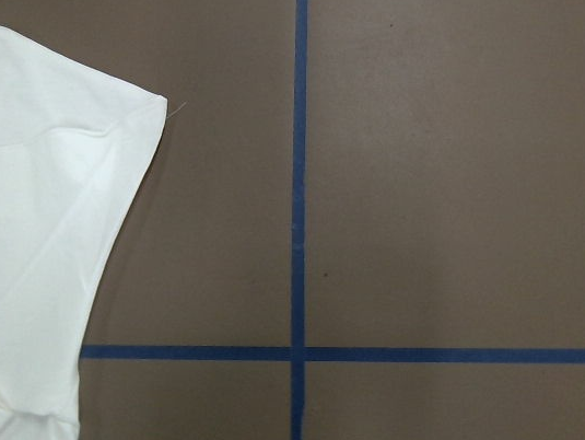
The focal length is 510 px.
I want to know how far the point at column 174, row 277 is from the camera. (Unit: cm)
Around 38.7 centimetres.

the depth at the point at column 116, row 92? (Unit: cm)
Around 42.4 centimetres.

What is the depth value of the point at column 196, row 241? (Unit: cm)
Around 39.2 centimetres.

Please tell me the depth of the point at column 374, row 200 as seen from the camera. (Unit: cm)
Around 38.8 centimetres.

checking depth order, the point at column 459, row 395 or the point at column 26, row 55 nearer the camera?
The point at column 459, row 395.

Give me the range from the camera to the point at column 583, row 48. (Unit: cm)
Around 40.2 centimetres.

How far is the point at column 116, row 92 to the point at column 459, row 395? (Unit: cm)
Around 35.7 centimetres.

